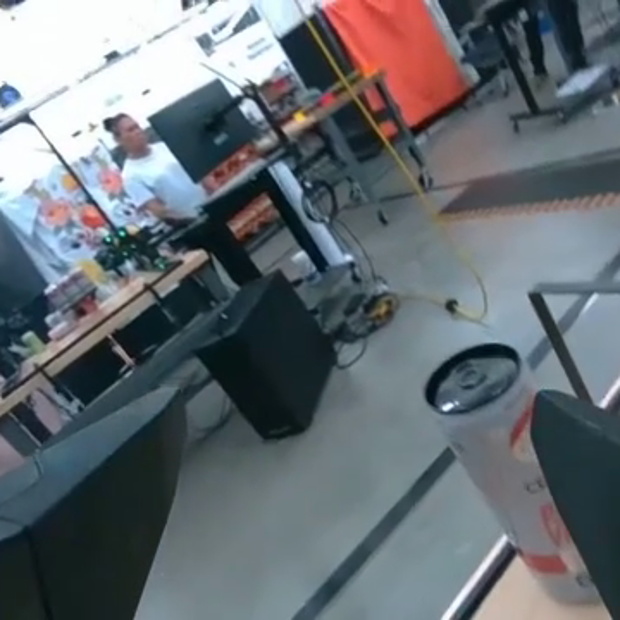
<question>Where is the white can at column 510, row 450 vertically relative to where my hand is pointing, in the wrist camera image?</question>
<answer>You need 10.2 centimeters down.</answer>
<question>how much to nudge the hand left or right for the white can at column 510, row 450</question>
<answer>Best guess: 8.9 centimeters to the right.</answer>
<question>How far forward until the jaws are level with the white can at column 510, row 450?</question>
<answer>Still 14.1 centimeters.</answer>
